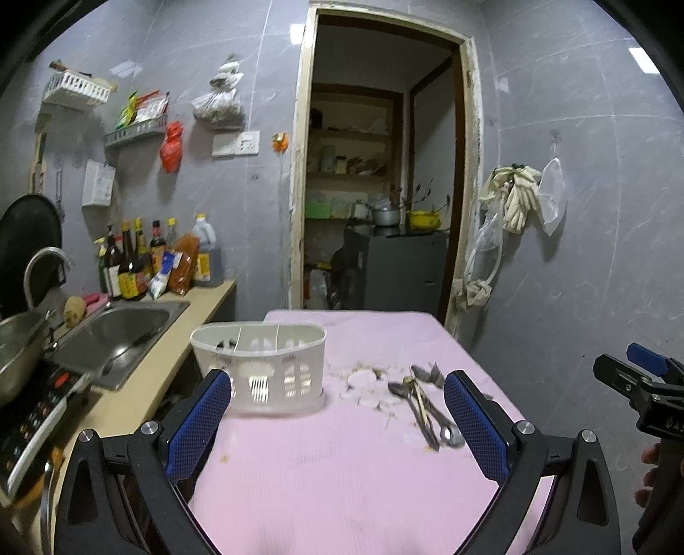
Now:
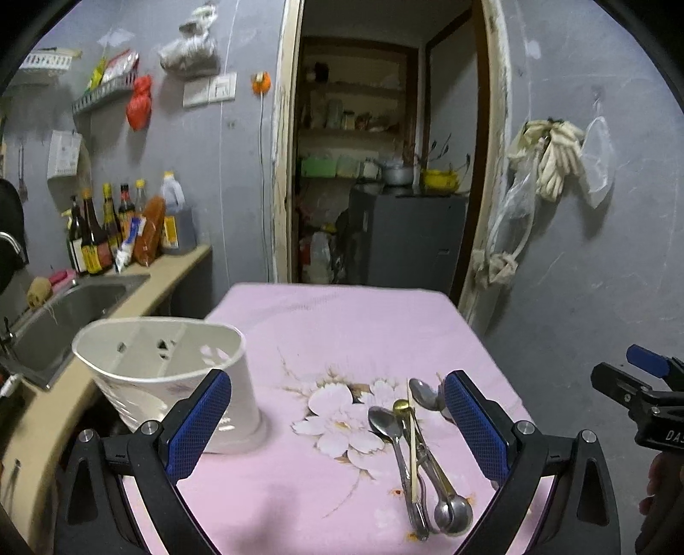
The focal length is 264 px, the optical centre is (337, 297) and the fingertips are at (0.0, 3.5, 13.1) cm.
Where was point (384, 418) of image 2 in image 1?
[398, 386]
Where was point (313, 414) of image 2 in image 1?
[353, 387]
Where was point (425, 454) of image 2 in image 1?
[428, 403]
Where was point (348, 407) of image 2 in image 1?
[374, 382]
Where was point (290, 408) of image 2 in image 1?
[336, 385]
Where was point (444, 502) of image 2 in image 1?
[445, 427]
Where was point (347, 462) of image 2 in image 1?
[379, 411]
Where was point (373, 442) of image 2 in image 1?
[394, 398]
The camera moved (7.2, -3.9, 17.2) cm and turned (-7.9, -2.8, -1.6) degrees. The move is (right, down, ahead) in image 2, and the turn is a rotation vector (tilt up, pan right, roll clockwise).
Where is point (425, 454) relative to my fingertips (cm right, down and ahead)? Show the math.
In image 1: (428, 403)
Lens distortion: too large to triangulate
Depth by eye ≈ 22.4 cm
Right of the camera ≈ 8.9 cm
Down from the camera ≈ 15.9 cm
Offset = (right, down, depth) − fingertips = (8.9, 15.9, 22.4) − (0.0, 3.5, 13.1) = (8.9, 12.4, 9.3) cm
Is that point where the fingertips would close? no
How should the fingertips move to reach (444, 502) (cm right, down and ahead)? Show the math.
In image 1: (445, 427)
Lens distortion: too large to triangulate
Depth by eye ≈ 17.1 cm
Right of the camera ≈ 9.7 cm
Down from the camera ≈ 18.6 cm
Offset = (right, down, depth) − fingertips = (9.7, 18.6, 17.1) − (0.0, 3.5, 13.1) = (9.7, 15.1, 4.0) cm
Is that point where the fingertips would close? no
